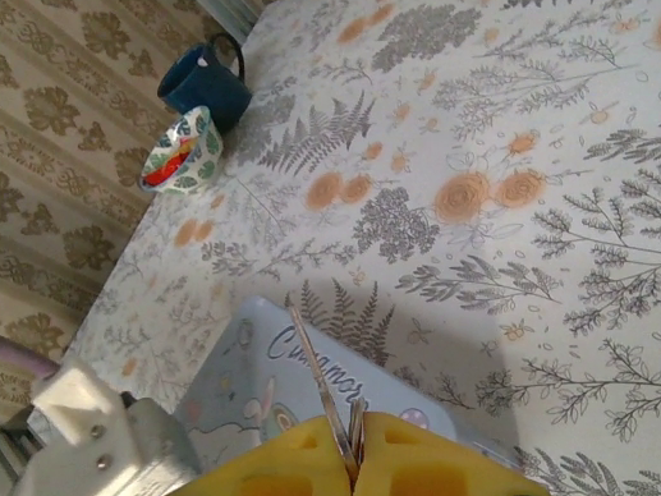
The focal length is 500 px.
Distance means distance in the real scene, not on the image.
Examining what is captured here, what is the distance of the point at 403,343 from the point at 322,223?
15.1 centimetres

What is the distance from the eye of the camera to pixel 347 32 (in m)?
0.588

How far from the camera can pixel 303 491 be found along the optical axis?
0.231ft

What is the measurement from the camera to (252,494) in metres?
0.070

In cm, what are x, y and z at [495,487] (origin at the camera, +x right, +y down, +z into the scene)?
(2.2, 3.2, 6.4)

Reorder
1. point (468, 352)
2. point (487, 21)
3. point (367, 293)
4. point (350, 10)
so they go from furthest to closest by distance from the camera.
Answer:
1. point (350, 10)
2. point (487, 21)
3. point (367, 293)
4. point (468, 352)

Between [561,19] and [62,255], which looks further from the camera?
[62,255]

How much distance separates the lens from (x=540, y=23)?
1.253 feet

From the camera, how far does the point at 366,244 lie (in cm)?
38.2

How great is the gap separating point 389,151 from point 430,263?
0.424 feet

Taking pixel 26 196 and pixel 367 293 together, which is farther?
pixel 26 196

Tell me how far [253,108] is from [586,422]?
545 millimetres

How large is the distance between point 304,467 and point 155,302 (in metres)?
0.518

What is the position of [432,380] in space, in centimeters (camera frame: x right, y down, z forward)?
(6.0, 7.7, 28.8)

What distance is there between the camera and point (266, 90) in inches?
25.67

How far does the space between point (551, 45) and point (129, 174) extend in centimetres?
62.3

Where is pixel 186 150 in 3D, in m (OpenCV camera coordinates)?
(-0.166, -0.113, 0.581)

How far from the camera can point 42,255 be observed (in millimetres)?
694

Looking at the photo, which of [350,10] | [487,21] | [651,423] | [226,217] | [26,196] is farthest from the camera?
[26,196]

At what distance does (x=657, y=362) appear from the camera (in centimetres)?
21.9

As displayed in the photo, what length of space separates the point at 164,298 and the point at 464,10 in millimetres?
418

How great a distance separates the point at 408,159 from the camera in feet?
1.315

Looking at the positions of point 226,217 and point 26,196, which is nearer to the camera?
point 226,217
